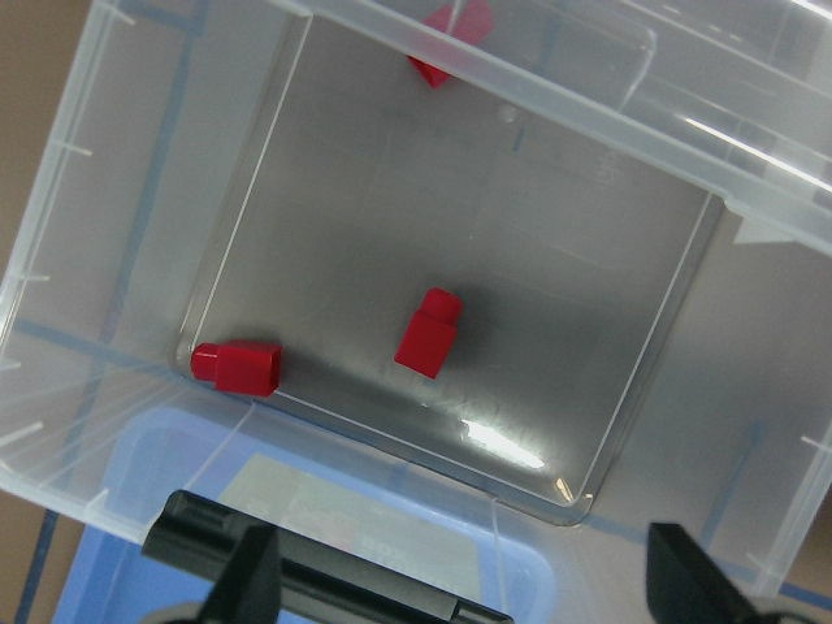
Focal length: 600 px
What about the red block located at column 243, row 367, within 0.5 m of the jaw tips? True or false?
True.
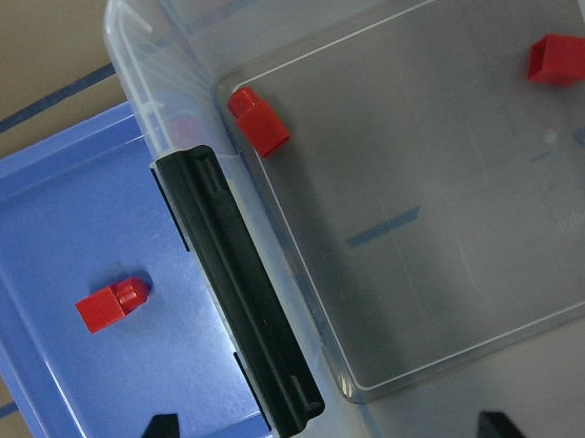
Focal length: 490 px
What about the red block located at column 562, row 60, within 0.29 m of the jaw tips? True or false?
False.
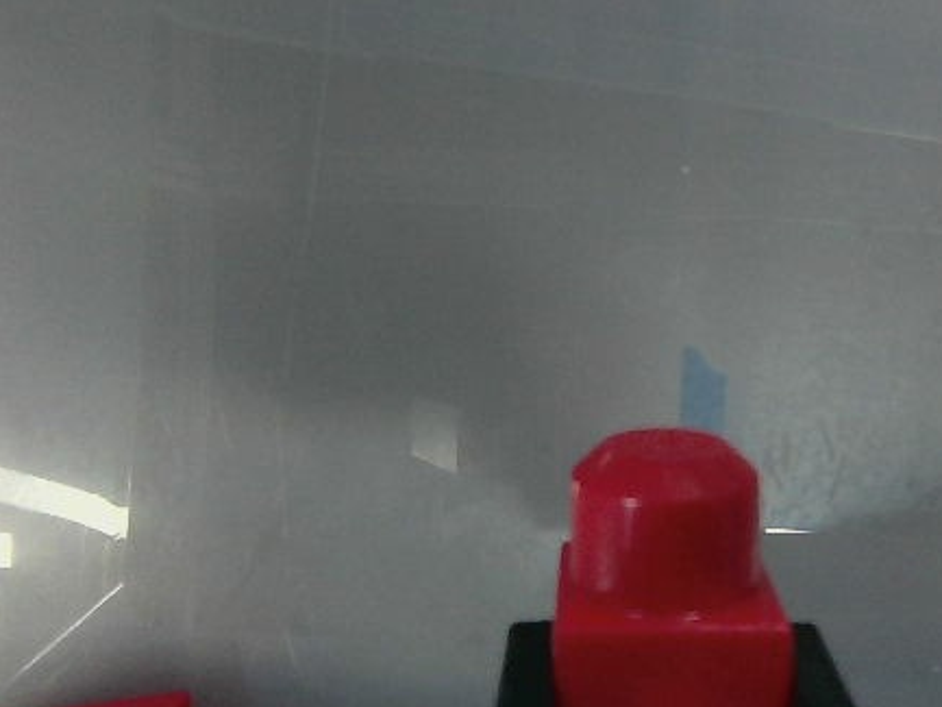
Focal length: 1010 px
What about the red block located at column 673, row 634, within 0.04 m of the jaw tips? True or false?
True.
